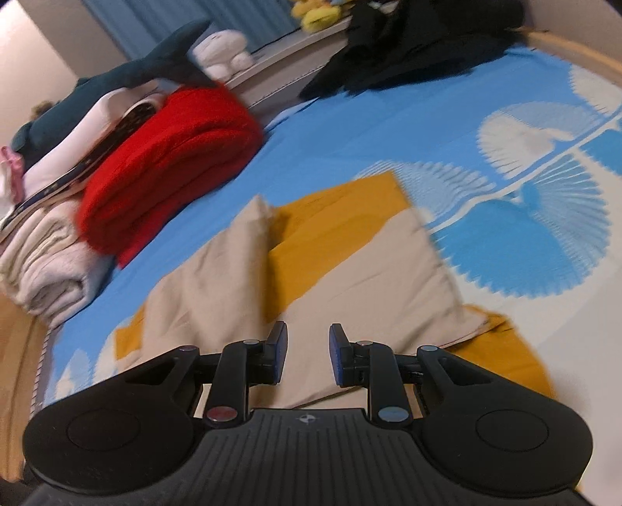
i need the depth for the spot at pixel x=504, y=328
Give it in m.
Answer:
approx. 0.218 m
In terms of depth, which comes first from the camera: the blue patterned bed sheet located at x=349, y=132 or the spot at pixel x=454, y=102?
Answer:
the spot at pixel x=454, y=102
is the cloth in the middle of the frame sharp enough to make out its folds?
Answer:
Yes, the folds in the middle cloth are clear enough to see.
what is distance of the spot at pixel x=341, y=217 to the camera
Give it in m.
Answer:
approx. 0.404 m
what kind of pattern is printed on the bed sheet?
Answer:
It has large fan or shell-like shapes made of radiating lines.
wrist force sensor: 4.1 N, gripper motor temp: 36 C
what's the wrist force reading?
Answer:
The wrist force sensor reads 4.1 N.
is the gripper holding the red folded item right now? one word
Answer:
No
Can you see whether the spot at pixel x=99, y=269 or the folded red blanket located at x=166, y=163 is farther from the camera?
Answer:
the spot at pixel x=99, y=269
